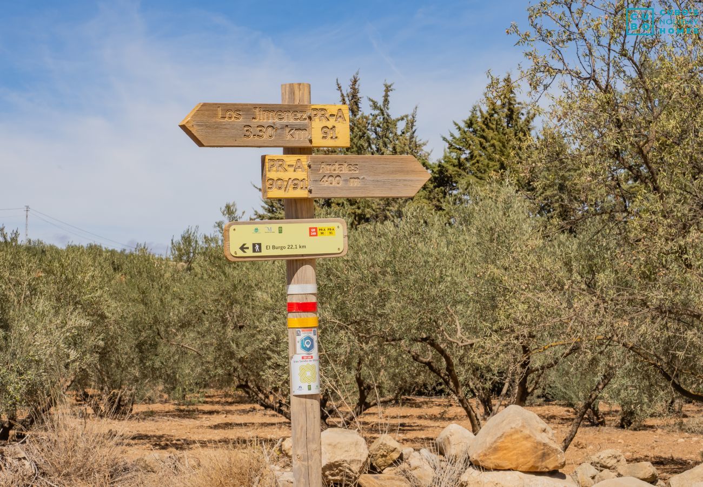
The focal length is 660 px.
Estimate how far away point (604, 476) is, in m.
9.984
